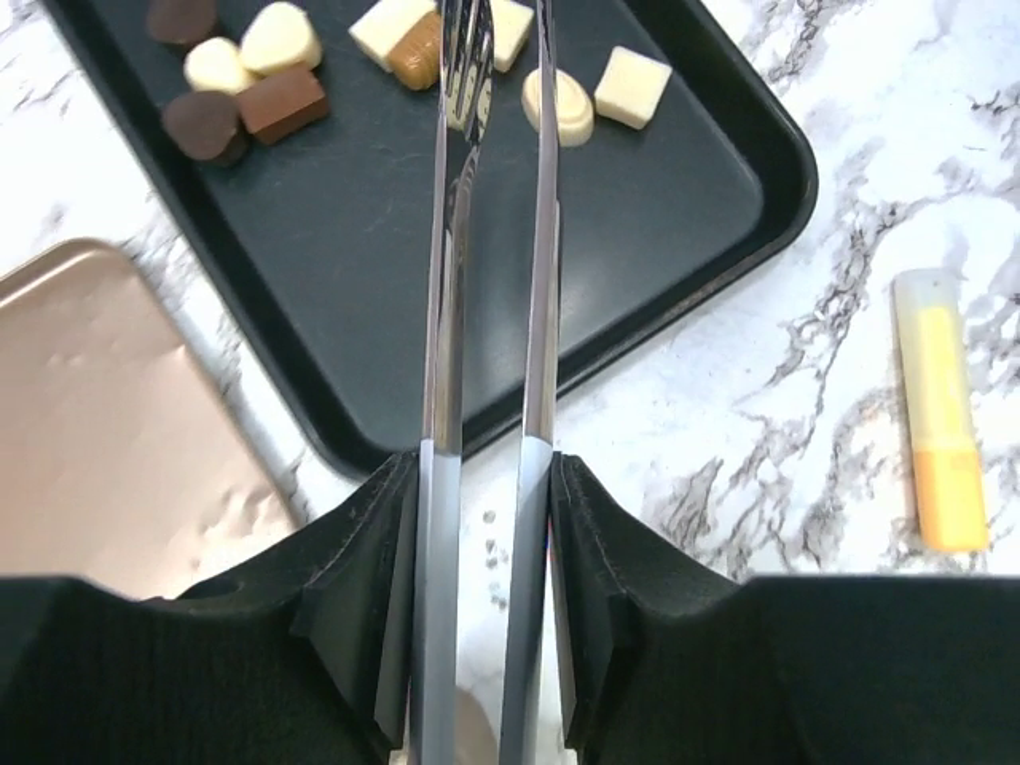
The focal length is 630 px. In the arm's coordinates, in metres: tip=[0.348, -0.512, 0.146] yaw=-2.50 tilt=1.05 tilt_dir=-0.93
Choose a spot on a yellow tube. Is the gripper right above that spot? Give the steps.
Yellow tube: pixel (947, 461)
Where the gripper would land: (500, 484)
Offset right in the image ≈ 0.182 m
Offset up in the image ≈ 0.008 m
Image right, in the arm's axes = (cos(yaw), sin(yaw)) = (cos(-2.50), sin(-2.50)) = (-0.801, -0.598)
Image up, in the arm's axes = (-sin(yaw), cos(yaw)) = (0.598, -0.801)
Move = offset right × image right + offset up × image up = 0.182 × (-0.801, -0.598) + 0.008 × (0.598, -0.801) = (-0.141, -0.115) m
New position = tip + move = (0.348, -0.512) + (-0.141, -0.115) = (0.207, -0.627) m
Distance to move = √((-0.141)² + (-0.115)²) = 0.182 m
Lined up (within 0.02 m)? 0.182 ≥ 0.02, so no
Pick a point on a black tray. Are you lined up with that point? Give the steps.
Black tray: pixel (309, 235)
Where the gripper would land: (500, 484)
Offset right in the image ≈ -0.086 m
Offset up in the image ≈ 0.113 m
Image right, in the arm's axes = (cos(yaw), sin(yaw)) = (cos(-2.50), sin(-2.50)) = (-0.801, -0.598)
Image up, in the arm's axes = (-sin(yaw), cos(yaw)) = (0.598, -0.801)
Move = offset right × image right + offset up × image up = -0.086 × (-0.801, -0.598) + 0.113 × (0.598, -0.801) = (0.136, -0.039) m
New position = tip + move = (0.348, -0.512) + (0.136, -0.039) = (0.484, -0.551) m
Distance to move = √(0.136² + (-0.039)²) = 0.141 m
Lined up (within 0.02 m)? 0.141 ≥ 0.02, so no
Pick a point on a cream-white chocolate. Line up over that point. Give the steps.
Cream-white chocolate: pixel (281, 40)
Where the gripper would land: (500, 484)
Offset right in the image ≈ -0.097 m
Offset up in the image ≈ 0.196 m
Image right, in the arm's axes = (cos(yaw), sin(yaw)) = (cos(-2.50), sin(-2.50)) = (-0.801, -0.598)
Image up, in the arm's axes = (-sin(yaw), cos(yaw)) = (0.598, -0.801)
Move = offset right × image right + offset up × image up = -0.097 × (-0.801, -0.598) + 0.196 × (0.598, -0.801) = (0.195, -0.099) m
New position = tip + move = (0.348, -0.512) + (0.195, -0.099) = (0.543, -0.611) m
Distance to move = √(0.195² + (-0.099)²) = 0.219 m
Lined up to begin with (within 0.02 m)? 0.219 ≥ 0.02, so no
